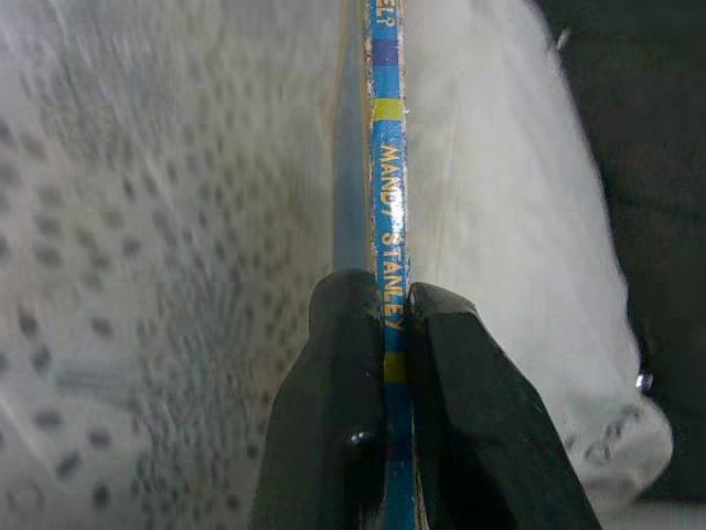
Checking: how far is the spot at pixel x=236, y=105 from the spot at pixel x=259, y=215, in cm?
Looks like 7.1 centimeters.
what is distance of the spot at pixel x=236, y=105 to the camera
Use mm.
Close to 276 millimeters.
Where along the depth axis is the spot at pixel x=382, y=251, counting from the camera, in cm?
I'd say 9.5 centimeters.
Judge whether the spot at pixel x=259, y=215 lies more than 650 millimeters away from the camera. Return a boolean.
false
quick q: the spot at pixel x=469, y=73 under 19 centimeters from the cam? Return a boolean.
false
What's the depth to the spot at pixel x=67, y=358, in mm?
Close to 163 millimeters.
